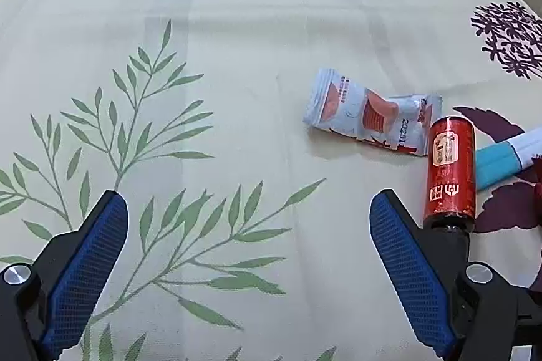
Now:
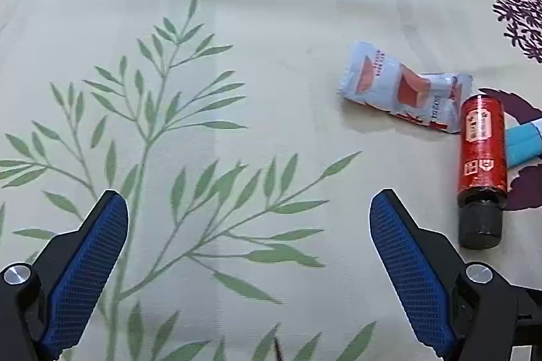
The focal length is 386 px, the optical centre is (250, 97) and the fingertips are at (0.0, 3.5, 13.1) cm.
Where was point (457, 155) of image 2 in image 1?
[425, 179]
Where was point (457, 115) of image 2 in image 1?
[426, 138]
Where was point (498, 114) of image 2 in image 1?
[467, 136]
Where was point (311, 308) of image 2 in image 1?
[271, 334]
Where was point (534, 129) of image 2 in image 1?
[510, 147]
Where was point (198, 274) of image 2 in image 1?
[163, 300]
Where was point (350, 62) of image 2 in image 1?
[315, 90]
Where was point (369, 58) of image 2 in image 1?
[334, 85]
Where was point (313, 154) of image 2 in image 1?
[277, 183]
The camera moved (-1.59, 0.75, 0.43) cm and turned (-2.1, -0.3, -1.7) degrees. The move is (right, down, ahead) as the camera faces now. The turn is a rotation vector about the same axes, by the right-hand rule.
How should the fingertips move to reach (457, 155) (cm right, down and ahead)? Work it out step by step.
In image 1: (425, 179)
Lens distortion: too large to triangulate
Depth ~ 16.7 cm
Right of the camera ~ 10.1 cm
Down from the camera ~ 2.8 cm
From the fingertips = (right, down, depth) - fingertips = (10.1, 2.8, 16.7) - (0.0, 3.5, 13.1) = (10.1, -0.7, 3.6) cm
If I closed now, would that point be between the fingertips? no
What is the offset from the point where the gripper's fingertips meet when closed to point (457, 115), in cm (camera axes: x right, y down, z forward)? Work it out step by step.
In image 1: (426, 138)
Lens distortion: too large to triangulate
Depth ~ 17.6 cm
Right of the camera ~ 10.5 cm
Down from the camera ~ 0.9 cm
From the fingertips = (right, down, depth) - fingertips = (10.5, 0.9, 17.6) - (0.0, 3.5, 13.1) = (10.5, -2.6, 4.5) cm
If I closed now, would that point be between the fingertips? no
